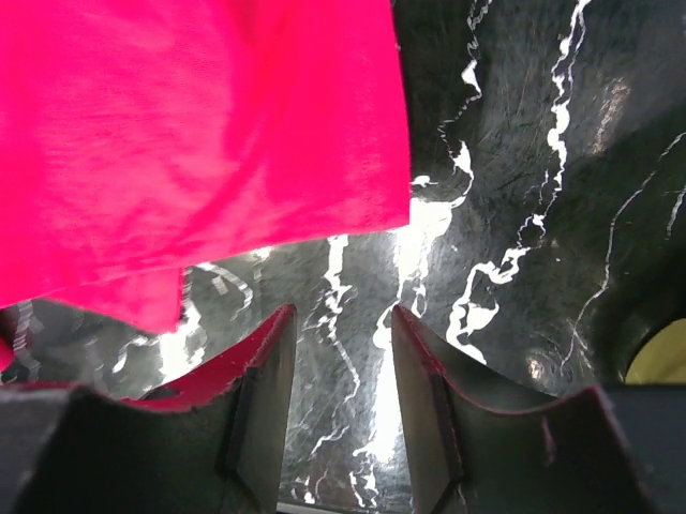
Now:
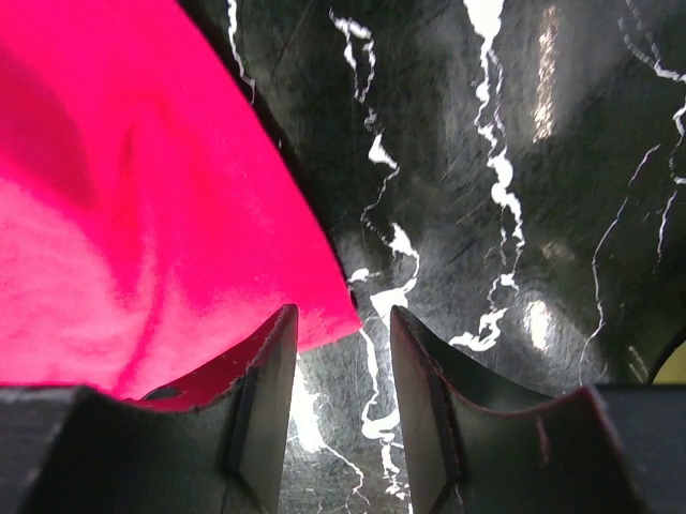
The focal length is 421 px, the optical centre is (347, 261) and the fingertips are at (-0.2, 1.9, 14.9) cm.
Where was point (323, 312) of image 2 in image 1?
[384, 201]
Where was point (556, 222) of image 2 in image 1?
[591, 177]
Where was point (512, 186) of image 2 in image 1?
[565, 135]
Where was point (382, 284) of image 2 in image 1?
[436, 194]
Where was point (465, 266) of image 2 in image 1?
[508, 197]
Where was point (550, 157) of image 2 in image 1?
[602, 118]
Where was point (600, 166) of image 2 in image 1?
[638, 136]
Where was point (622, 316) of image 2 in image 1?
[623, 284]
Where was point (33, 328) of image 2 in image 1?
[154, 149]
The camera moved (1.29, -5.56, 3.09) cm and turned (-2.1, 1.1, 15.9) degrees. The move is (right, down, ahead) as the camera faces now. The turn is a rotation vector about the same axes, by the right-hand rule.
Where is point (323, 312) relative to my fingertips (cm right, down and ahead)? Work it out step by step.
Match in image 1: (384, 201)
Lens distortion: small
Corrected for the turn = (384, 201) rotated by (2.1, -1.1, -15.9) degrees = (356, 179)
Parallax in y = 179 - 312 = -133 px
Pixels from centre = 179 - 261 = -82 px
Depth = (focal length · move down - pixels from centre · move ahead) / parallax = (421 · (-5.56) - (-82) · 3.09) / (-133) = (-2340.76 - (-253.38)) / (-133) = -2087.38 / (-133) = 15.7 cm
Right of the camera = (x - centre x) · depth / focal length = (323 - 347) · 15.7 / 421 = -0.9 cm
Down from the camera = (y - centre y) · depth / focal length = (312 - 261) · 15.7 / 421 = 1.9 cm
Offset = (right, down, depth) - fingertips = (-0.9, 1.9, 15.7) - (-0.2, 1.9, 14.9) = (-0.7, 0.0, 0.8) cm
Between the fingers? maybe
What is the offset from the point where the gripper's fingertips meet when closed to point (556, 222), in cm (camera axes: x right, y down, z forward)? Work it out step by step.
Match in image 1: (591, 177)
Lens distortion: small
Corrected for the turn = (591, 177) rotated by (2.1, -1.1, -15.9) degrees = (549, 99)
Parallax in y = 99 - 222 = -123 px
Pixels from centre = 99 - 261 = -162 px
Depth = (focal length · move down - pixels from centre · move ahead) / parallax = (421 · (-5.56) - (-162) · 3.09) / (-123) = (-2340.76 - (-500.58)) / (-123) = -1840.18 / (-123) = 15.0 cm
Right of the camera = (x - centre x) · depth / focal length = (556 - 347) · 15.0 / 421 = 7.4 cm
Down from the camera = (y - centre y) · depth / focal length = (222 - 261) · 15.0 / 421 = -1.4 cm
Offset = (right, down, depth) - fingertips = (7.4, -1.4, 15.0) - (-0.2, 1.9, 14.9) = (7.6, -3.3, 0.1) cm
Between the fingers? no
